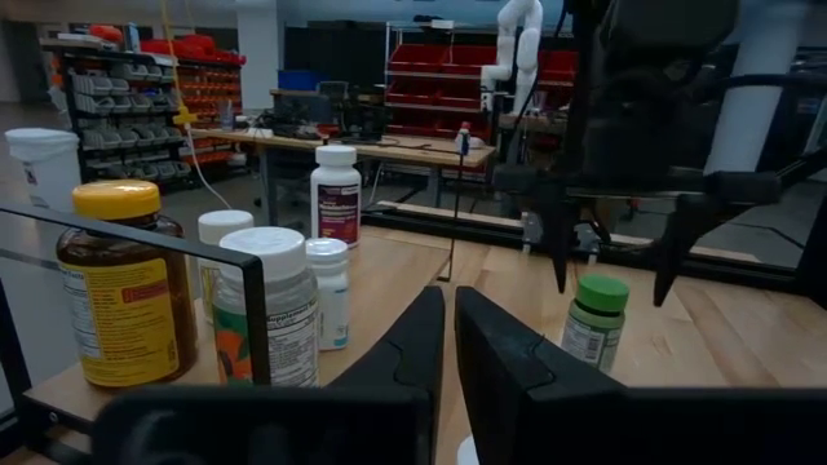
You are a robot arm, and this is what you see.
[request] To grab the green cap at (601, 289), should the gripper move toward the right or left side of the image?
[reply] right
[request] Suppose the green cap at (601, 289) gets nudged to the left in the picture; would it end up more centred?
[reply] yes
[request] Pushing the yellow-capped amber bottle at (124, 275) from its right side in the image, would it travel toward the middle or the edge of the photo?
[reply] the edge
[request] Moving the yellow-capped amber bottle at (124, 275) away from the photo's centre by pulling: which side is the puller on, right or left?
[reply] left
